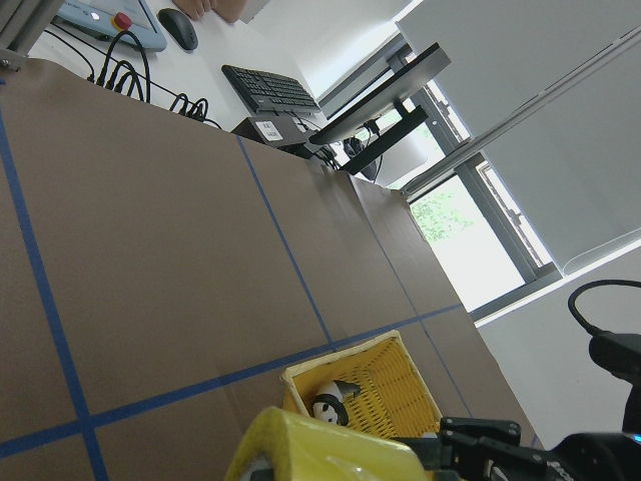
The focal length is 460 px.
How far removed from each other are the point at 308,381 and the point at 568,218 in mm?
2245

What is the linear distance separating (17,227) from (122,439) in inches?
7.99

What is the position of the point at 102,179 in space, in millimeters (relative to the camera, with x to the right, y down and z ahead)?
(-241, -69, 514)

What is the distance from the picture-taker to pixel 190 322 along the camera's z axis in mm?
504

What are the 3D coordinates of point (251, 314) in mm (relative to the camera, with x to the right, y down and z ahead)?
(-88, 92, 594)

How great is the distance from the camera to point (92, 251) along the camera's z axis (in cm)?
45.3

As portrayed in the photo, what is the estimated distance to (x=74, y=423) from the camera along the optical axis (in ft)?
1.168

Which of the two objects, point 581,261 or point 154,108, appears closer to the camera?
point 154,108

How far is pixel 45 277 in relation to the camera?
400 millimetres

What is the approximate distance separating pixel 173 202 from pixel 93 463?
323mm

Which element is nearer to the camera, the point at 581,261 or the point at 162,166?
the point at 162,166

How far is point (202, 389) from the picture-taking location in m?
0.470

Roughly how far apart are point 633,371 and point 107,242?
459 millimetres

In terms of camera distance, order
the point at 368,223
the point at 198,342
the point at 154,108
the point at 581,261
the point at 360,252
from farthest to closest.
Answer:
1. the point at 581,261
2. the point at 368,223
3. the point at 360,252
4. the point at 154,108
5. the point at 198,342

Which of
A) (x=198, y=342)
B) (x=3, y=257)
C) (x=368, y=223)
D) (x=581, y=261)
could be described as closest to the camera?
(x=3, y=257)

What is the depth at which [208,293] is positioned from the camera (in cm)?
55.1

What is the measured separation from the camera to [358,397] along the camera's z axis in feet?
2.192

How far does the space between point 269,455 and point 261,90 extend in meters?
1.201

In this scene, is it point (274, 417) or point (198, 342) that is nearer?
point (274, 417)

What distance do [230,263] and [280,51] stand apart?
125.7cm

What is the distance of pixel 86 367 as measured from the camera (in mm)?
387

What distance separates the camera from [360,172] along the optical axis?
4.406 feet

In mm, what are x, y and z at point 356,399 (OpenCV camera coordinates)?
(51, 223, 662)
